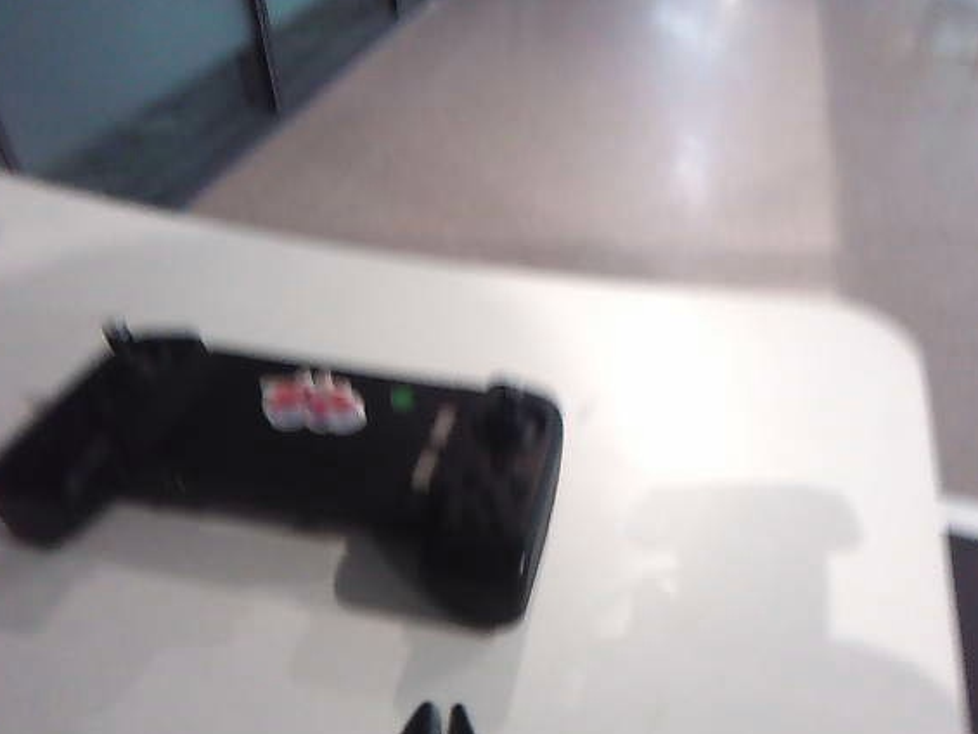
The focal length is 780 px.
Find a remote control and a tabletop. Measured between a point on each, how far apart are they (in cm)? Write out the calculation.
Remote control: pixel (296, 450), depth ≈ 32.5 cm
Tabletop: pixel (727, 688), depth ≈ 27.8 cm
Difference in the image plane ≈ 18.4 cm
Depth difference = 32.5 − 27.8 = 4.7 cm
Straight-line distance = √(difference in the image plane² + depth difference²) = √(18.4² + 4.7²) = 19.0 cm
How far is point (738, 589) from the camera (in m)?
0.308
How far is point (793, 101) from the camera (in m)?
2.429
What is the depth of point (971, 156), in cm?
215.2
